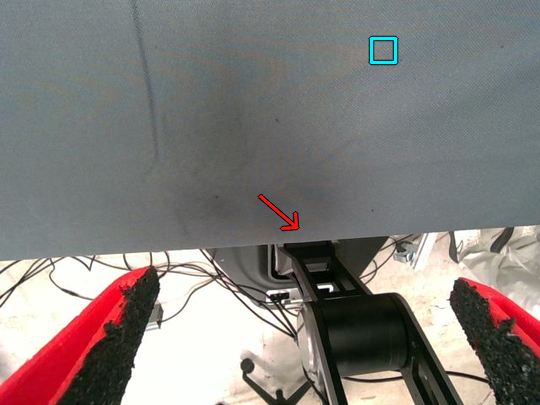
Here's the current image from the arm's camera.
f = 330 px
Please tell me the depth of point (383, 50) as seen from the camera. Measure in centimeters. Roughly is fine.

About 18 cm.

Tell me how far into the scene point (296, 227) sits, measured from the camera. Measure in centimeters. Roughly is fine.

The depth is 23 cm.

